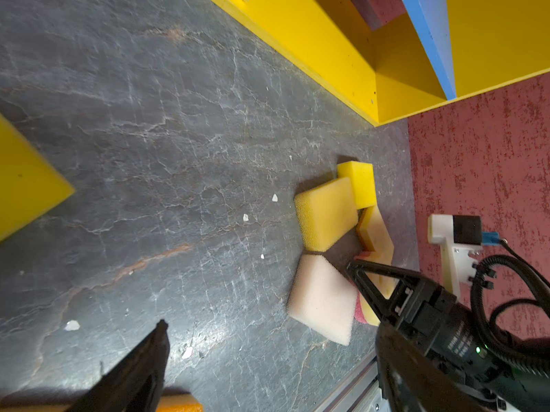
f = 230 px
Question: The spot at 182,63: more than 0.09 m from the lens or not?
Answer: yes

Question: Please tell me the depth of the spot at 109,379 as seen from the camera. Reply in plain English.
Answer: From the viewpoint of this photo, the spot at 109,379 is 0.067 m away.

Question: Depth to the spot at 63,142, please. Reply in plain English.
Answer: The depth at the spot at 63,142 is 0.138 m.

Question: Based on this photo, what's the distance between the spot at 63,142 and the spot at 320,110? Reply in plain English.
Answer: The vector from the spot at 63,142 to the spot at 320,110 has a length of 0.308 m.

